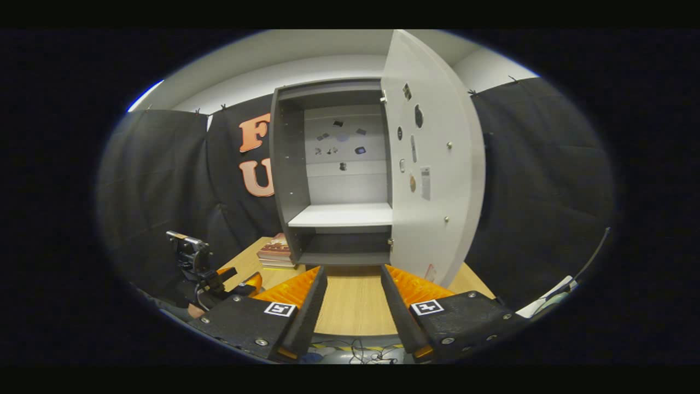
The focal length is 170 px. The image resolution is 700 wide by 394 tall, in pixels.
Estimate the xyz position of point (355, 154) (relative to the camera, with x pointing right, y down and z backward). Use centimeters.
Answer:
(2.3, -30.6, -75.9)

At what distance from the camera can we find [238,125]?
78.8 centimetres

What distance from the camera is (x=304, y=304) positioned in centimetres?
8.4

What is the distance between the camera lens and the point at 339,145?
73.7 centimetres

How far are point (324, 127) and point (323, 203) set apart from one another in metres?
0.437

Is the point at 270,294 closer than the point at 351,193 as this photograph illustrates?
Yes

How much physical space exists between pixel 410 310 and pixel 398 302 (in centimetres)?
1.5

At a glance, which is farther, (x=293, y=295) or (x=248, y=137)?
(x=248, y=137)

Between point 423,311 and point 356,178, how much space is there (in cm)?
77.7

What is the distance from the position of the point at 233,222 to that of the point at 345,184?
95.3 centimetres

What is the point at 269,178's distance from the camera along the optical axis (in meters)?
0.978

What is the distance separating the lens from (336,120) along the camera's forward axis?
0.686 m

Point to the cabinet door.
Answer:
[432, 164]

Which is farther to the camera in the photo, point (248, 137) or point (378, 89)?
point (248, 137)

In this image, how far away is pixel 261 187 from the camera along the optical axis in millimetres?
990

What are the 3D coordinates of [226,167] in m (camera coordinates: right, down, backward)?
(-0.890, -0.349, -0.875)

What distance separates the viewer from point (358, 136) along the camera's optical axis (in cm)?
72.4

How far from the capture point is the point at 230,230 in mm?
1056
